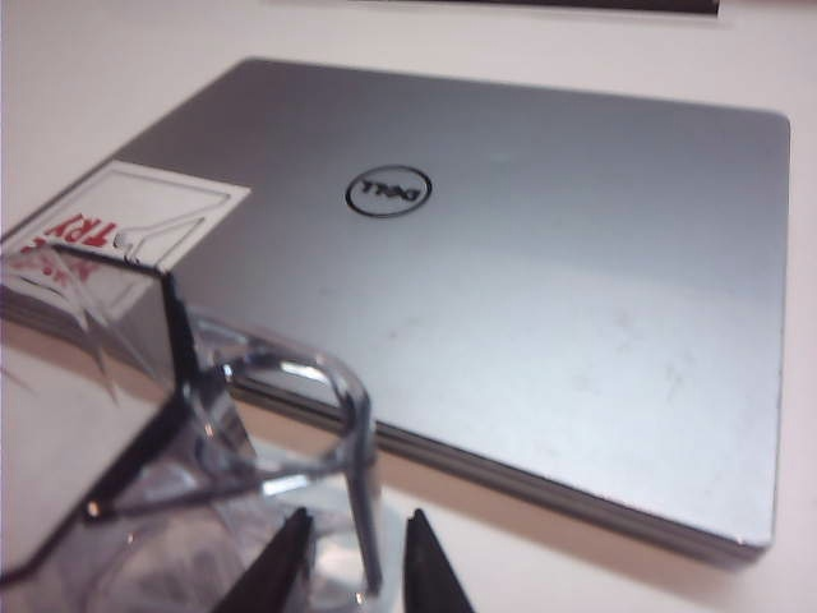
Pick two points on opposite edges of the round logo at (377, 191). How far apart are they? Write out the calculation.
Actual size ~ 3.9 cm
Edge pixels: (346, 191), (430, 191)
Size in pixels = 430 - 346 = 84 px
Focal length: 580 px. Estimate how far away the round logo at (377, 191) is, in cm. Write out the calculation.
Depth = focal length * actual size / size in pixels = 580 * 3.9 / 84 = 26.9 cm
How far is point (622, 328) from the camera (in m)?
0.197
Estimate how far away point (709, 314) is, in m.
0.198
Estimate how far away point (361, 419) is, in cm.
18.2
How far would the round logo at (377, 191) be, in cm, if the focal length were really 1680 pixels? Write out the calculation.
Depth = focal length * actual size / size in pixels = 1680 * 3.9 / 84 = 78.0 cm
